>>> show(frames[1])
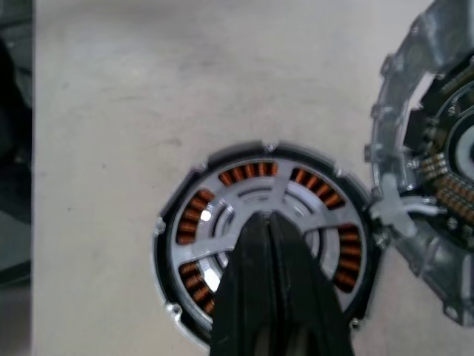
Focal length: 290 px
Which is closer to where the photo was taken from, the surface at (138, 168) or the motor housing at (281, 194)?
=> motor housing at (281, 194)
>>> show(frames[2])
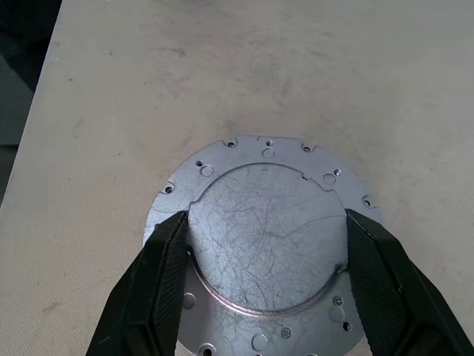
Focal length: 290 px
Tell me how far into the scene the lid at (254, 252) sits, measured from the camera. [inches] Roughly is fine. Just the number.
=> 4
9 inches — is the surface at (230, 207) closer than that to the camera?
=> Yes.
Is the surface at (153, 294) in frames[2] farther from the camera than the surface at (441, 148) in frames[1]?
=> No.
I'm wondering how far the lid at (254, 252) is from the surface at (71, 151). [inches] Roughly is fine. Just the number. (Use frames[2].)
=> 5
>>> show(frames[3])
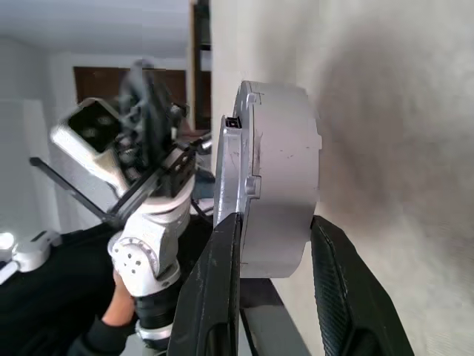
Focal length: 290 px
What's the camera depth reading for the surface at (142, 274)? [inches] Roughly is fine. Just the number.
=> 11
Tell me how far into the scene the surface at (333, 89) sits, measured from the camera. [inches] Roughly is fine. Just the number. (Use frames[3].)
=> 6
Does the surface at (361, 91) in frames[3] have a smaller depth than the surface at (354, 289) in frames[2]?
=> No.
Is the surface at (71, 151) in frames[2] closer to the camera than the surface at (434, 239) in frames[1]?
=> No.
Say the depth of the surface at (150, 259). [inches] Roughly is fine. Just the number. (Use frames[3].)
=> 11
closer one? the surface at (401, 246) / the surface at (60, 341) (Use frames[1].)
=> surface at (401, 246)
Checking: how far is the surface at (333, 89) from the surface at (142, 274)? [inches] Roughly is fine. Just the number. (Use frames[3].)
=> 9
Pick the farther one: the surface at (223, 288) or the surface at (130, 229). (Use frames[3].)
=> surface at (130, 229)
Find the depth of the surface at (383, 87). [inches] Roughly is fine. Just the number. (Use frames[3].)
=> 5
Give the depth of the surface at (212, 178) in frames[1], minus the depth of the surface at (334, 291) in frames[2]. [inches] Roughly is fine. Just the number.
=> 1
